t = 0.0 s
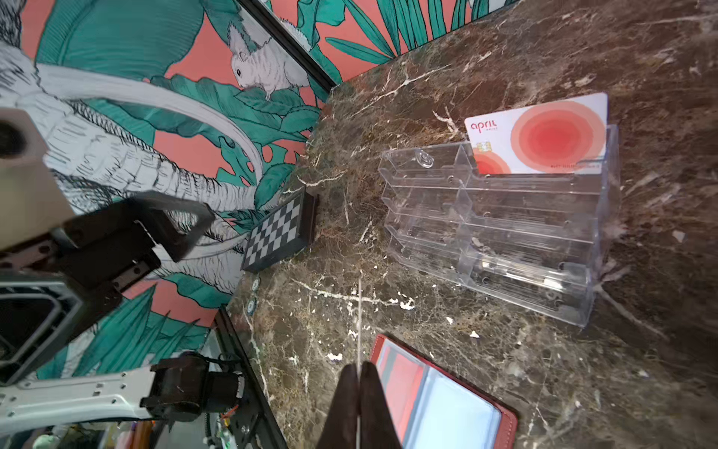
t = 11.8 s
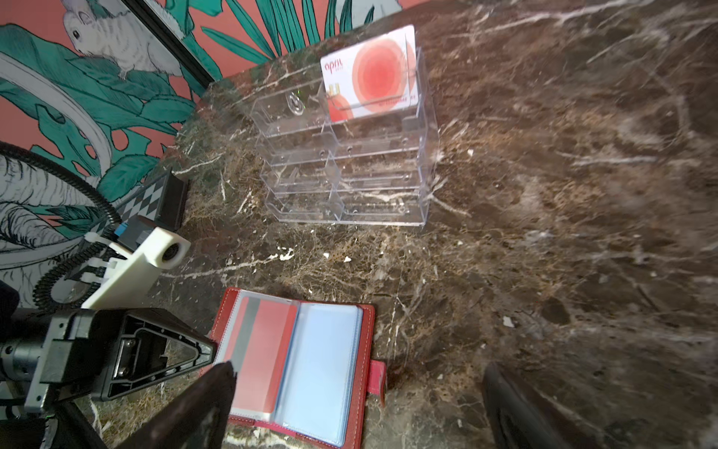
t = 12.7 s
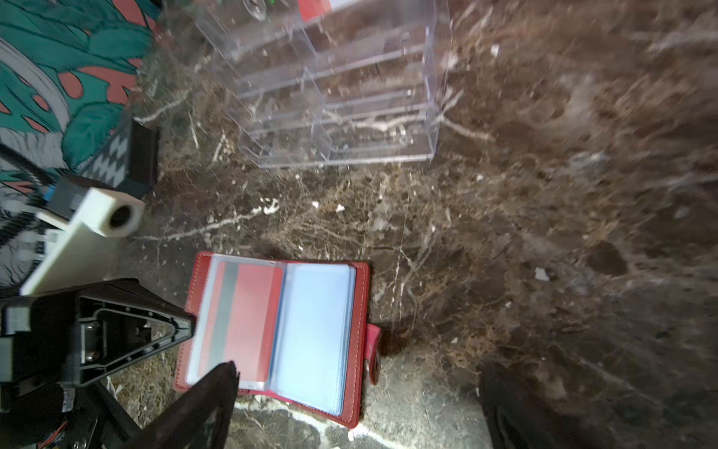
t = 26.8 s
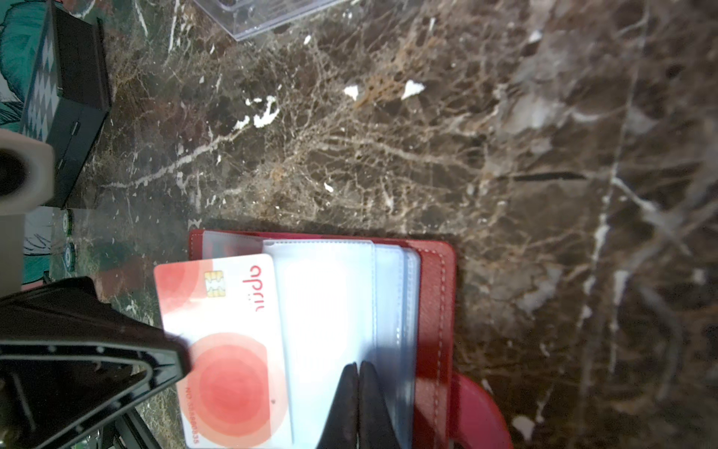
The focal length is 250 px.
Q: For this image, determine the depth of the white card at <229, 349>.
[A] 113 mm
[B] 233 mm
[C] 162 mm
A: A
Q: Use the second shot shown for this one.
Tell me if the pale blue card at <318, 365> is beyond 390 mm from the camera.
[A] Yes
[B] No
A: B
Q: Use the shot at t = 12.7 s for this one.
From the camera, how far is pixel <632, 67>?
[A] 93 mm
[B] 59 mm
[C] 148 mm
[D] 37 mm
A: C
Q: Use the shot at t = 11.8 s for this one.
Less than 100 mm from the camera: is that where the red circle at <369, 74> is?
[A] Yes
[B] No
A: B
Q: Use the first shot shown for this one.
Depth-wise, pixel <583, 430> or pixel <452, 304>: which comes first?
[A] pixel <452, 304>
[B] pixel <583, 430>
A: B
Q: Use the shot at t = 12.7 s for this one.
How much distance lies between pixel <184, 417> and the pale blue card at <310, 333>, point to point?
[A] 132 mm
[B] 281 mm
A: A
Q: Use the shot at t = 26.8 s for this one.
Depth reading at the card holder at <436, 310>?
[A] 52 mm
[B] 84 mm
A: B
